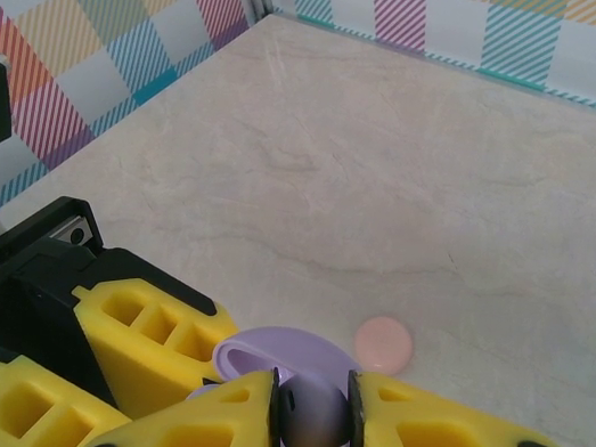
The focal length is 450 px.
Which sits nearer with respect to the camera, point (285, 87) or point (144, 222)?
point (144, 222)

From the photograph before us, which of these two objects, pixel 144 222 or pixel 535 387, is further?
pixel 144 222

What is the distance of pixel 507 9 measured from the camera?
52.1 cm

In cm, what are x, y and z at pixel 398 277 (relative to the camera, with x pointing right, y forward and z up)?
(9.5, 42.2, -5.1)

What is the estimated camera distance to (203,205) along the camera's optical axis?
53.1 centimetres

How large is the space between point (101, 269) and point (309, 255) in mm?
333

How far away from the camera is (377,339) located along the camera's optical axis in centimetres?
37.1

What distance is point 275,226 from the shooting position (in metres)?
0.490

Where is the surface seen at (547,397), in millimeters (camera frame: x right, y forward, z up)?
(191, 334, -133)

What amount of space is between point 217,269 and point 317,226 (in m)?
0.115

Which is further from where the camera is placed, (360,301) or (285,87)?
(285,87)

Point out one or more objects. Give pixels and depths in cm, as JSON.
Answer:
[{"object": "table", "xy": [462, 179], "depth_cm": 47.8}, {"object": "small round pink disc", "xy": [384, 344], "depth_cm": 36.7}]

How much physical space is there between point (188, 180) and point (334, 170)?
0.183 metres

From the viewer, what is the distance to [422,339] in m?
0.381

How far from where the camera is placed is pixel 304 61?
67.3 cm

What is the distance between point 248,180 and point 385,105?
0.203 metres

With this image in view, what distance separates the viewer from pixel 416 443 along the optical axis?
69 mm

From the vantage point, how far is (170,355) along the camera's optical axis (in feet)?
0.392
